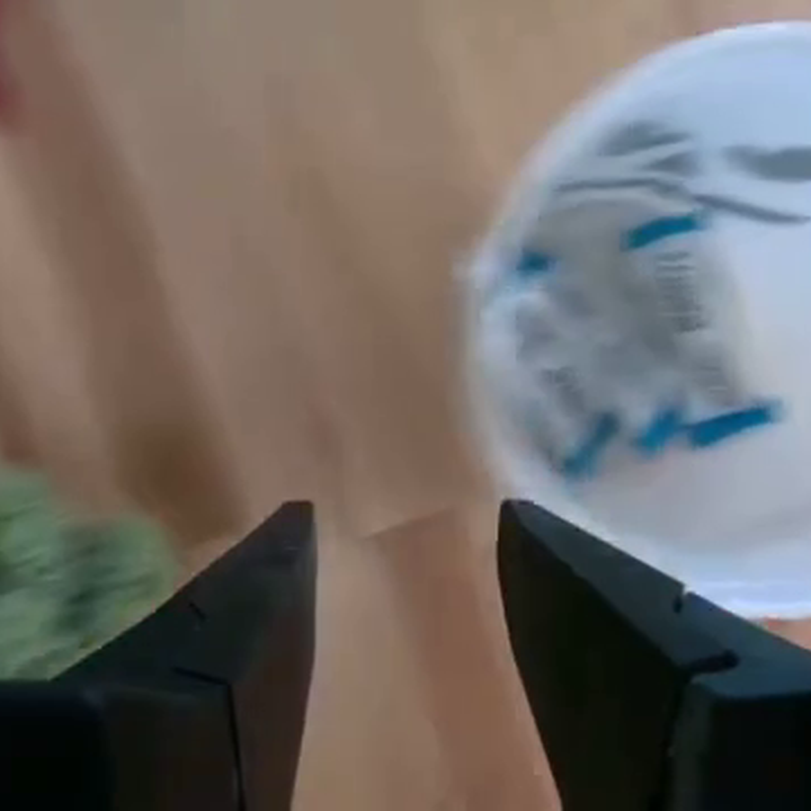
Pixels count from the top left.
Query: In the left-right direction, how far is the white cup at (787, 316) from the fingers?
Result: Right: 14.3 centimeters
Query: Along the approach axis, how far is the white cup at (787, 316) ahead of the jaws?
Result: About 15.6 centimeters
